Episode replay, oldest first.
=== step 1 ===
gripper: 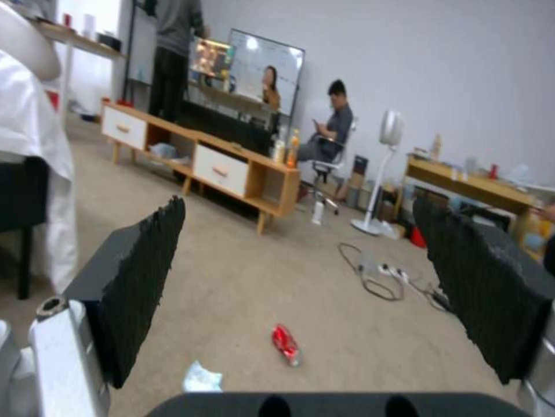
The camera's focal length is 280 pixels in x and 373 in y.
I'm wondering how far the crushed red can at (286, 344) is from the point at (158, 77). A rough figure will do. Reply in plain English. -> Roughly 2.6 m.
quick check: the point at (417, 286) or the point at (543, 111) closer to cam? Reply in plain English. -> The nearer one is the point at (417, 286).
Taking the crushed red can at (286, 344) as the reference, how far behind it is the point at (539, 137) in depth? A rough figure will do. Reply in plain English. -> That's about 2.7 m.
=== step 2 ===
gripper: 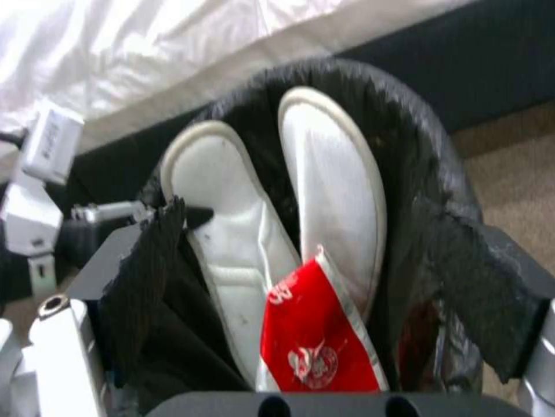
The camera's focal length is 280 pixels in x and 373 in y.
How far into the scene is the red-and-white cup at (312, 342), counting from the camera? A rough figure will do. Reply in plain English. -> Depth: 0.2 m.
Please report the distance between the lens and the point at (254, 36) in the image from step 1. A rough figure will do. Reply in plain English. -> It's about 5.0 m away.
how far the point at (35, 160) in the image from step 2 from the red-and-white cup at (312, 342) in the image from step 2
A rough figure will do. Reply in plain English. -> Somewhere around 0.2 m.
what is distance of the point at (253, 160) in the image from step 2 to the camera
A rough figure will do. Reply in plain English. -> Around 0.3 m.
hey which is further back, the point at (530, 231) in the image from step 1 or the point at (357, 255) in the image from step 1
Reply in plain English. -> The point at (530, 231) in the image from step 1 is more distant.
